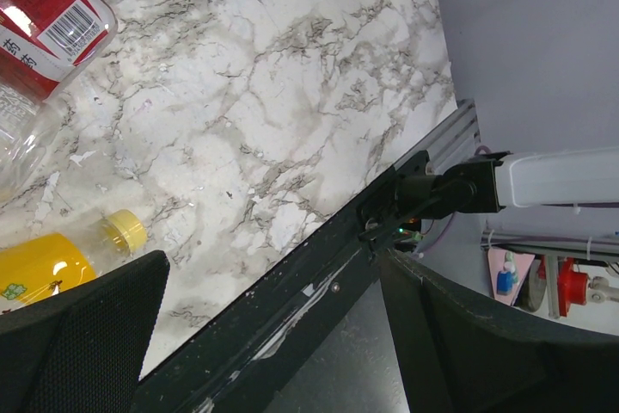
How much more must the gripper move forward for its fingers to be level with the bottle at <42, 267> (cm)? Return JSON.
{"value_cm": 3.0}

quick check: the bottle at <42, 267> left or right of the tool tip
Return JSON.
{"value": "left"}

